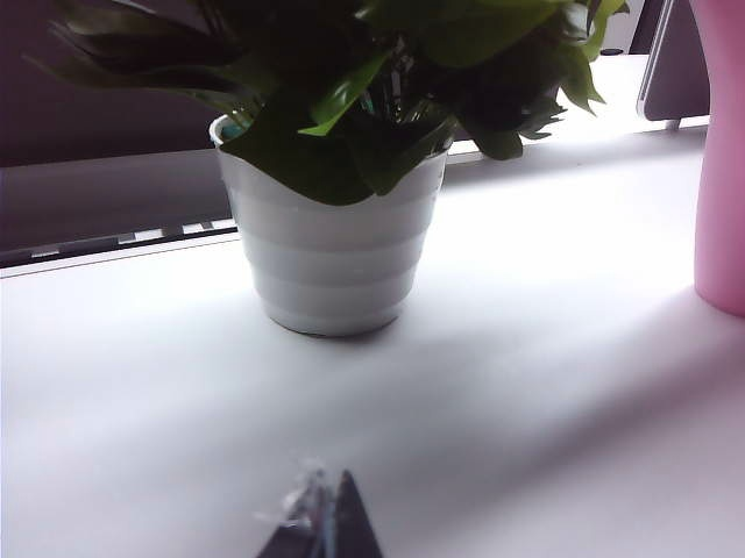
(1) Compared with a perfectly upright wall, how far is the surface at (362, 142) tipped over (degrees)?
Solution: 51°
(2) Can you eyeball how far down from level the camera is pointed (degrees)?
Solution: 31°
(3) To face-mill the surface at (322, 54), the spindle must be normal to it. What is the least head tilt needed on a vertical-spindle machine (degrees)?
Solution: 80°
